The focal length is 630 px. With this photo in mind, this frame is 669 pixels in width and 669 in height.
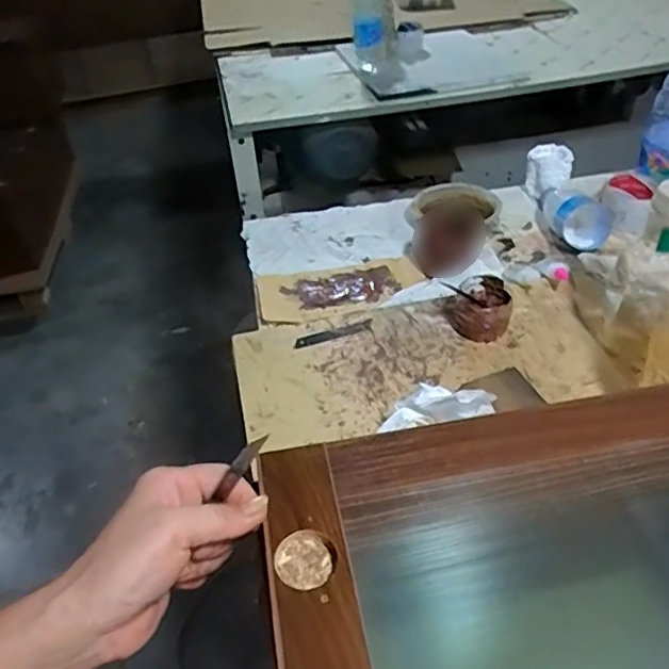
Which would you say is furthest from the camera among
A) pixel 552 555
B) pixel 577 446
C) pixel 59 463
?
pixel 59 463

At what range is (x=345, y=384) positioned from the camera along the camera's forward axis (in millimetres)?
718

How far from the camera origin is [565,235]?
2.920 feet

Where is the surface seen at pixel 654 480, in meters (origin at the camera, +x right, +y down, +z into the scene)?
(0.214, 0.098, 0.423)

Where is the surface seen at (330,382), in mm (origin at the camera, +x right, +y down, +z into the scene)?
(-4, 55, 718)

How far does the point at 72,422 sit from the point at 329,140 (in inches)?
43.69

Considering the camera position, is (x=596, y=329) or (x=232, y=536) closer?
(x=232, y=536)

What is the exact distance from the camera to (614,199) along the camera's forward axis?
927 mm

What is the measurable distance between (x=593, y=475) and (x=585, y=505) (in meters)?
0.028

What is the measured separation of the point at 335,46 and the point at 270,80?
7.59 inches

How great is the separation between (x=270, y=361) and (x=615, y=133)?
1.750 meters

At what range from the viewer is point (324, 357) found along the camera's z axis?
2.430 feet

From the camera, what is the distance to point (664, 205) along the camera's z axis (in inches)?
22.94

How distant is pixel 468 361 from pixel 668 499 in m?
0.308

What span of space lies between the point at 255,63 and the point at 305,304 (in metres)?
0.941

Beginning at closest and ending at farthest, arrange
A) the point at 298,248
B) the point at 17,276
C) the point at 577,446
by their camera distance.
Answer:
the point at 577,446, the point at 298,248, the point at 17,276

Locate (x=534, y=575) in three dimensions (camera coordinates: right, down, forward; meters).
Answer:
(0.153, 0.184, 0.482)

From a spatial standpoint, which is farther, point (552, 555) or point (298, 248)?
point (298, 248)

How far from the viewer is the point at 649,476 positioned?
41.7cm

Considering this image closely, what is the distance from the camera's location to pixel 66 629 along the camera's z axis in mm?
311

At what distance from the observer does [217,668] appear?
1.356m

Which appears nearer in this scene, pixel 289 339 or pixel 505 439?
pixel 505 439

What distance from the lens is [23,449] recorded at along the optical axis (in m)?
1.866
